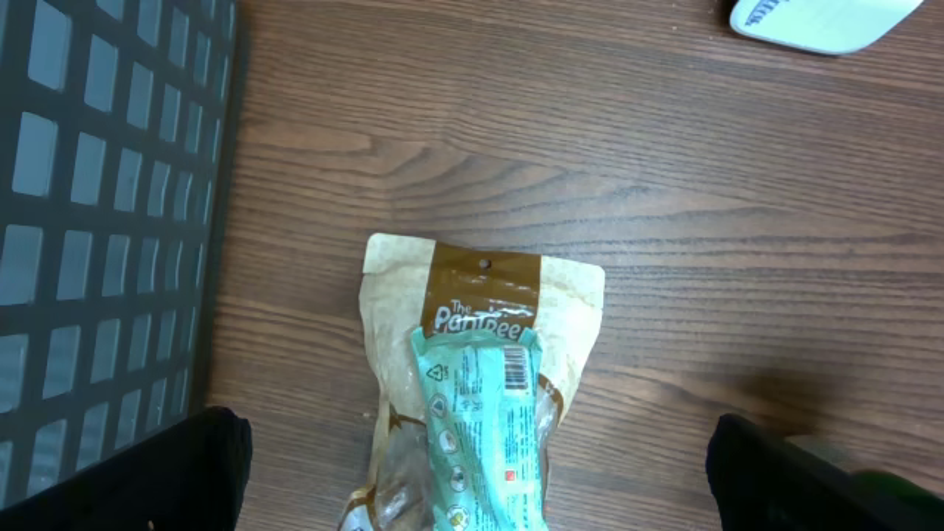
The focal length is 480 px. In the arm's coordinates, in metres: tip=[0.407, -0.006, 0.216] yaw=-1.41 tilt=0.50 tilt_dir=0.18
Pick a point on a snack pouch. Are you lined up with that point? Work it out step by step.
Snack pouch: pixel (480, 339)
Spot straight below the gripper: (473, 338)
Offset right in the image: about 0.003 m
Offset up in the image: about -0.001 m
Image right, in the arm's axes = (cos(yaw), sin(yaw)) = (cos(-1.41), sin(-1.41)) = (0.160, -0.987)
Image up, in the arm's axes = (-sin(yaw), cos(yaw)) = (0.987, 0.160)
Move = offset right * image right + offset up * image up = 0.003 * (0.160, -0.987) + (-0.001) * (0.987, 0.160) = (-0.001, -0.003) m
New position = tip + move = (0.407, -0.006) + (-0.001, -0.003) = (0.406, -0.009) m
Distance to move = sqrt((-0.001)^2 + (-0.003)^2) = 0.003 m
Lined up (within 0.02 m)? 0.003 < 0.02, so yes
